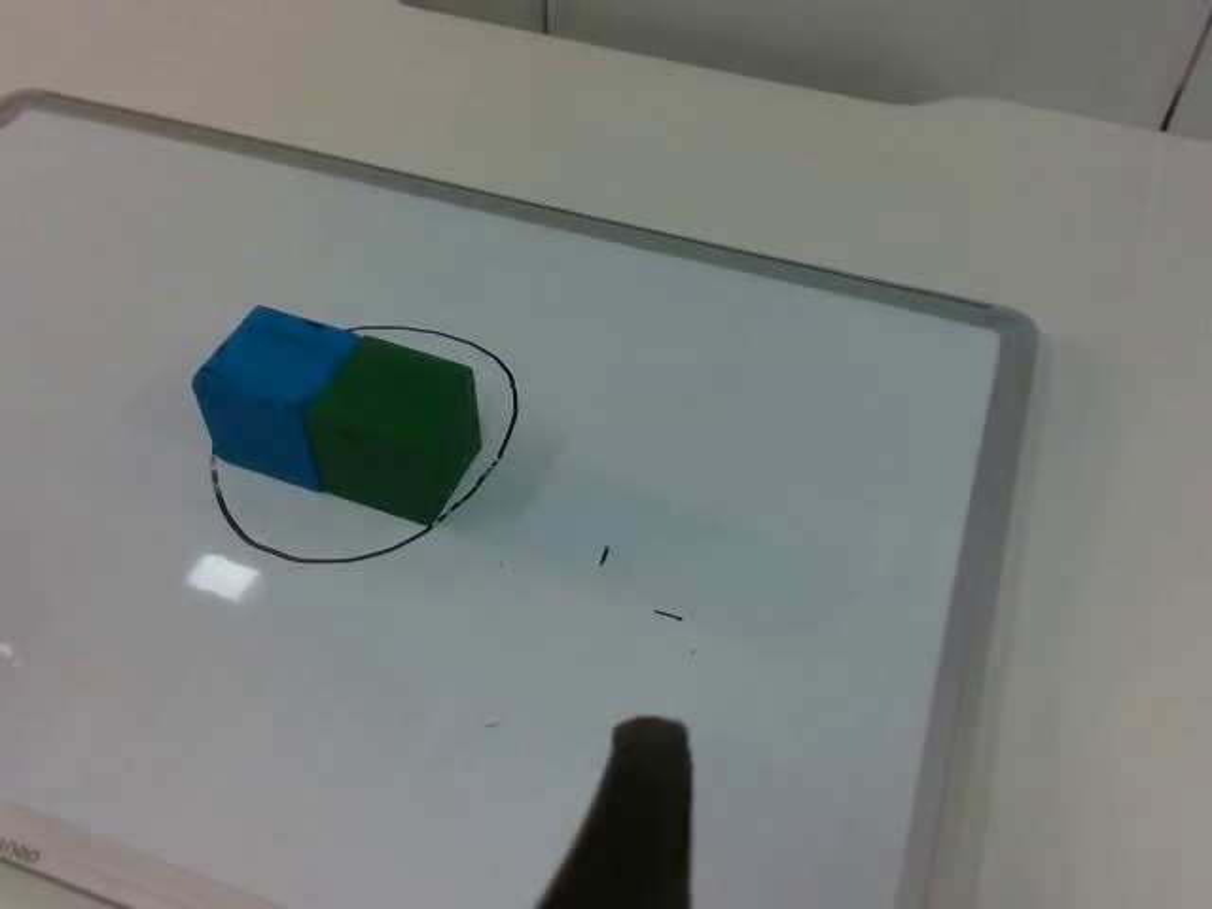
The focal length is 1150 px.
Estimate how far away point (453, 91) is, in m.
0.694
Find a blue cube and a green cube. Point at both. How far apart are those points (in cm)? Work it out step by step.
Blue cube: at (262, 377), depth ≈ 44.7 cm
Green cube: at (392, 425), depth ≈ 43.5 cm
Gap across the image ≈ 5.6 cm
Depth gap = 44.7 − 43.5 = 1.2 cm
Distance = √(gap across the image² + depth gap²) = √(5.6² + 1.2²) = 5.7 cm
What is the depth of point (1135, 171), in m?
0.653
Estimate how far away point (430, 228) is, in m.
0.599
